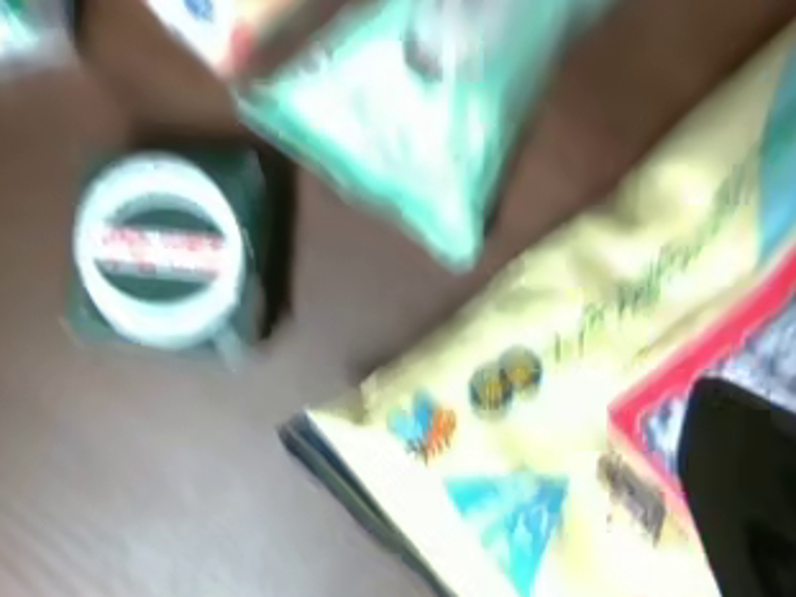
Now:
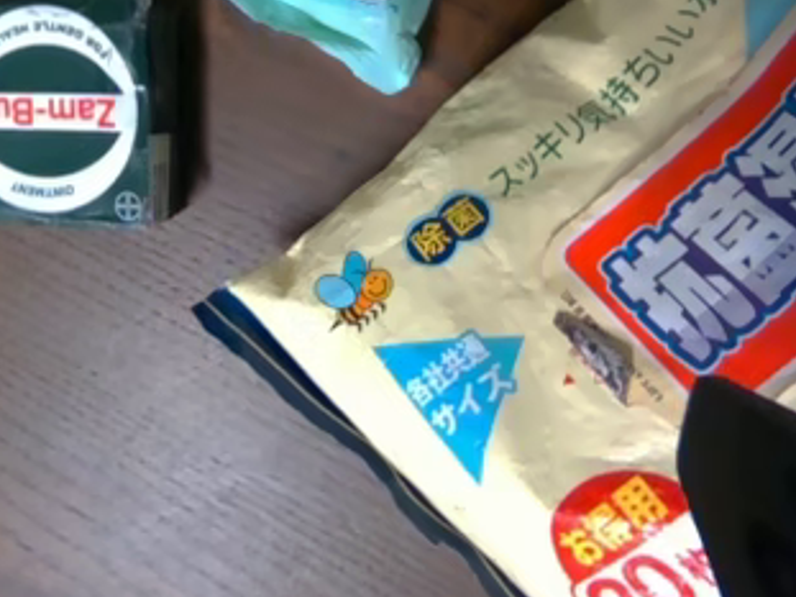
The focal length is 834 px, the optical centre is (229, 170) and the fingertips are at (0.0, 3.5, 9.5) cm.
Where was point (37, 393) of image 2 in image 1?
[123, 504]
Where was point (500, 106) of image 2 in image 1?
[551, 276]
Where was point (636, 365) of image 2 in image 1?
[667, 509]
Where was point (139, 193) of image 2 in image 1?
[234, 326]
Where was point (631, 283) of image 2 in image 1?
[663, 439]
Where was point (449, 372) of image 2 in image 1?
[505, 503]
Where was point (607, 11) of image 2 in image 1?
[644, 205]
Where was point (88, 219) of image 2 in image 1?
[188, 345]
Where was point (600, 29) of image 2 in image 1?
[638, 219]
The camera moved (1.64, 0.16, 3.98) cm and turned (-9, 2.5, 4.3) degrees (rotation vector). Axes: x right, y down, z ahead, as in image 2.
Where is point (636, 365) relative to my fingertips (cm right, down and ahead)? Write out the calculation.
In image 1: (667, 509)
Lens distortion: small, but the parallax is too slight for a reliable depth
Depth by eye ≈ 15.4 cm
Right of the camera = (x − centre x) × depth ÷ focal length = (636 − 229) × 15.4 ÷ 834 = 7.5 cm
Down from the camera = (y − centre y) × depth ÷ focal length = (365 − 170) × 15.4 ÷ 834 = 3.6 cm
Offset = (right, down, depth) − fingertips = (7.5, 3.6, 15.4) − (0.0, 3.5, 9.5) = (7.5, 0.1, 5.9) cm
Between the fingers? no
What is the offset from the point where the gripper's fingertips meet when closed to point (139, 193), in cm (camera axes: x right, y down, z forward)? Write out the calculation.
In image 1: (234, 326)
Lens distortion: small
Without the rotation = (234, 326) rotated by (9, -2.5, -4.3) degrees = (204, 194)
Disparity in x = 204 − 139 = 65 px
Pixels from centre = 204 − 229 = -25 px
Depth = (focal length × move right − pixels from centre × move ahead) ÷ disparity = (834 × 1.64 − (-25) × 3.98) ÷ 65 = (1367.76 − (-99.5)) ÷ 65 = 1467.26 ÷ 65 = 22.6 cm
Right of the camera = (x − centre x) × depth ÷ focal length = (139 − 229) × 22.6 ÷ 834 = -2.4 cm
Down from the camera = (y − centre y) × depth ÷ focal length = (193 − 170) × 22.6 ÷ 834 = 0.6 cm
Offset = (right, down, depth) − fingertips = (-2.4, 0.6, 22.6) − (0.0, 3.5, 9.5) = (-2.4, -2.9, 13.1) cm
Between the fingers? no
